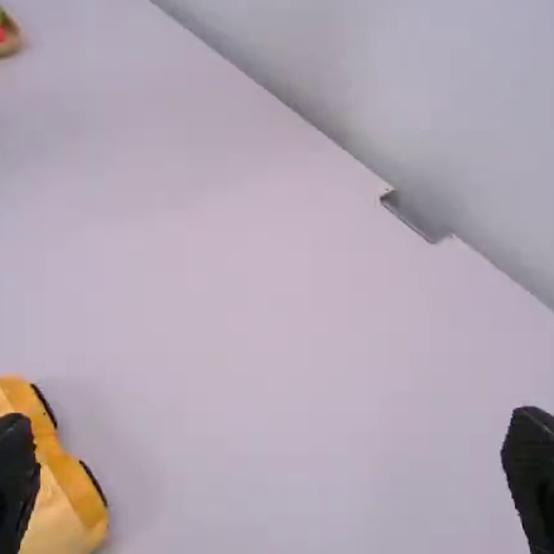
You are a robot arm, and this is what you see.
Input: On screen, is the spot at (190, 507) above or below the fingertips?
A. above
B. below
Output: B.
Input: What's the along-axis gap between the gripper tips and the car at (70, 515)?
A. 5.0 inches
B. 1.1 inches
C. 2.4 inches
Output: C.
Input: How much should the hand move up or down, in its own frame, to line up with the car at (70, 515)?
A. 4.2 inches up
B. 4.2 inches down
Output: B.
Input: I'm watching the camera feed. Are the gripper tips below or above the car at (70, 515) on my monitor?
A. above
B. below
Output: A.
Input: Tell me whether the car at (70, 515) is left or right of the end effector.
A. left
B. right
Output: A.
